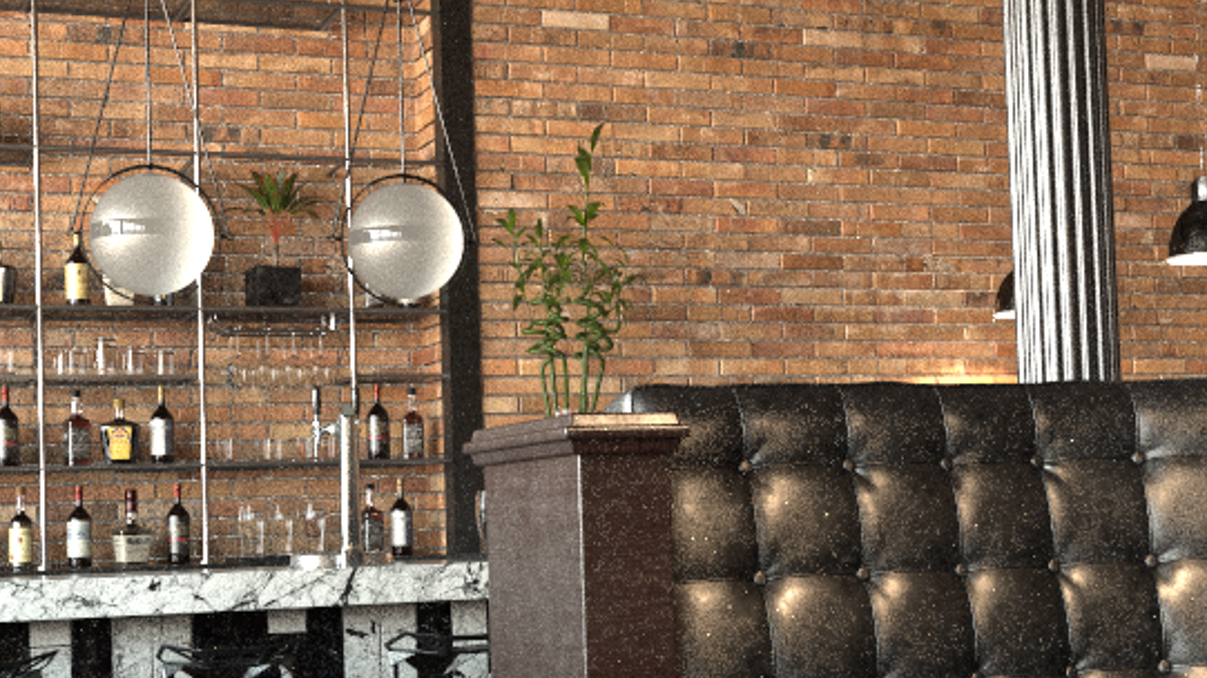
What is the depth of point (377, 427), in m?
7.56
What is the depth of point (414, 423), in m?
7.61
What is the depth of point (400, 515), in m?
7.59
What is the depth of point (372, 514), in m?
7.53
